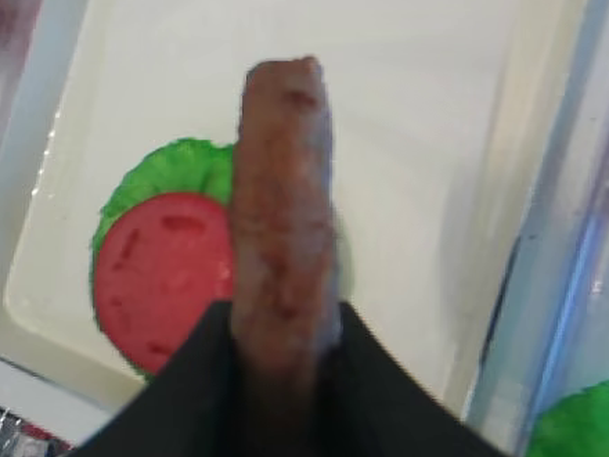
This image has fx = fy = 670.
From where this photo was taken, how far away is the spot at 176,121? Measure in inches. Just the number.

13.3

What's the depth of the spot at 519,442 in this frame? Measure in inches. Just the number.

11.2

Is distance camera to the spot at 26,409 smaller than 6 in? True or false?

False

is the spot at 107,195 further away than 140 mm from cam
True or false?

True

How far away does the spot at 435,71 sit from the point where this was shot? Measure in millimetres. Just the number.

301

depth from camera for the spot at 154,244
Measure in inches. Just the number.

12.1

